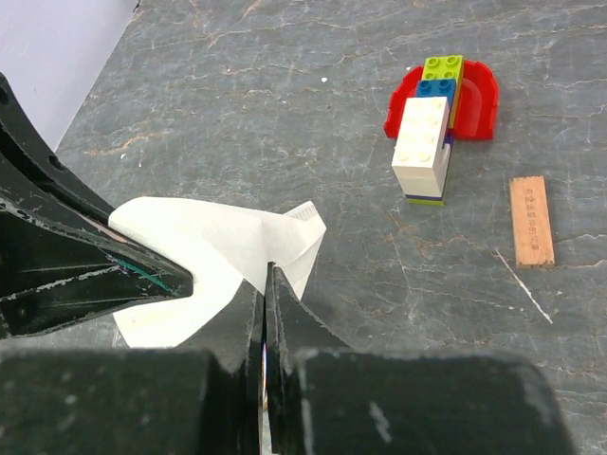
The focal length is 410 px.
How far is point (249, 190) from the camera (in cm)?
48.4
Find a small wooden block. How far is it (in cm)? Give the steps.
Location: (527, 187)
Edge pixels: (527, 177), (535, 266)
Size in pixels = sqrt((535 - 527)^2 + (266 - 177)^2) = 89 px
Real size ≈ 7.4 cm
Distance = focal length * real size / size in pixels = 410 * 7.4 / 89 = 34.1 cm
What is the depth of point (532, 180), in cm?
33.2
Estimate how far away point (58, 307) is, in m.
0.183
